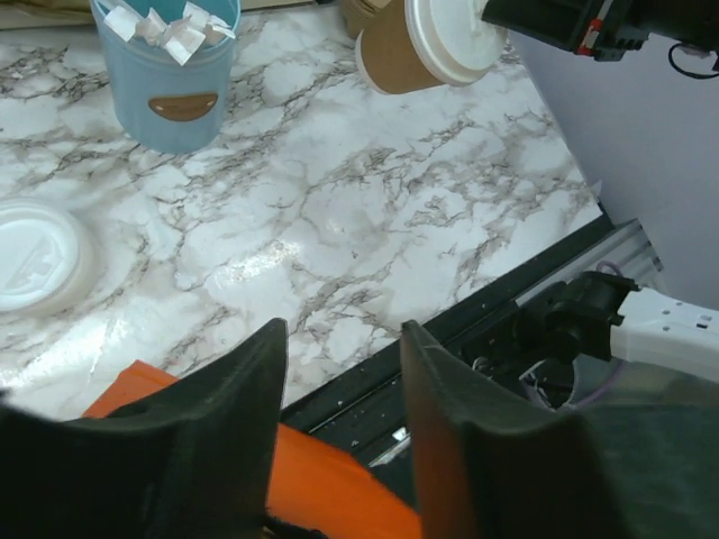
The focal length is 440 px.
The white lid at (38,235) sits 32.8 cm from the gripper's fingertips.
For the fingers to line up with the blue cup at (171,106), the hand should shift 15.6 cm to the left.
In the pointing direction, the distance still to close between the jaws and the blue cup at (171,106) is 26.8 cm.
